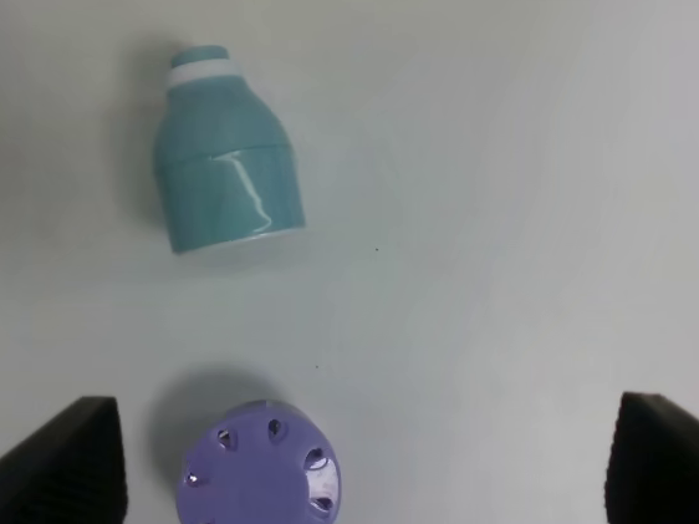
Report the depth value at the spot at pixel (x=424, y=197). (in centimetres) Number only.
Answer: 40.7
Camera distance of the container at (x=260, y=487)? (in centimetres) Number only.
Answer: 34.7
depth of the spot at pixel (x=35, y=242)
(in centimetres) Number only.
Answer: 38.9
